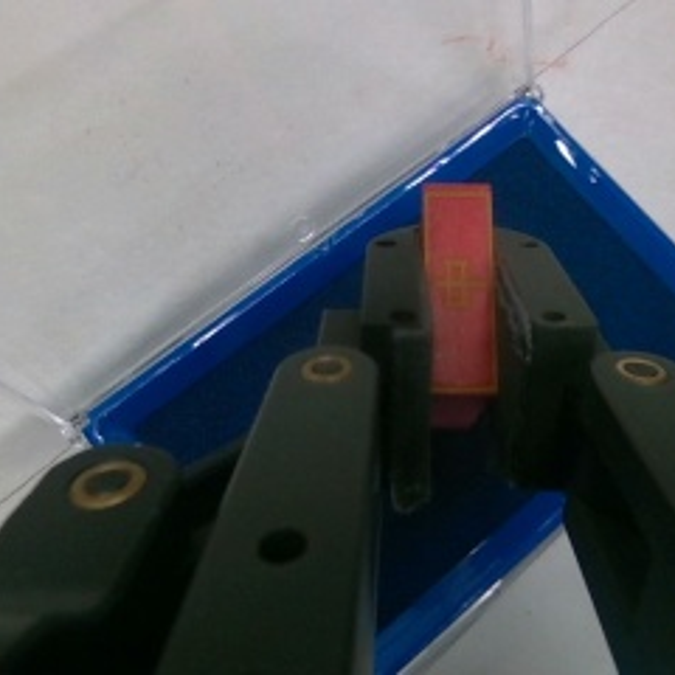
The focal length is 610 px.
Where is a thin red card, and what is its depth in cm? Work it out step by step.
Position in the image: (459, 291)
Edge pixels: (459, 184), (459, 426)
Size in pixels = 426 - 184 = 242 px
Physical size ≈ 4.3 cm
Depth = focal length × physical size / size in pixels = 610 × 4.3 / 242 = 10.8 cm
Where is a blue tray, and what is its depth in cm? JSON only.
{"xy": [639, 268], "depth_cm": 14.5}
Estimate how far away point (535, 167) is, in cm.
15.0
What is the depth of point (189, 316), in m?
0.153
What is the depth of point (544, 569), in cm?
14.2
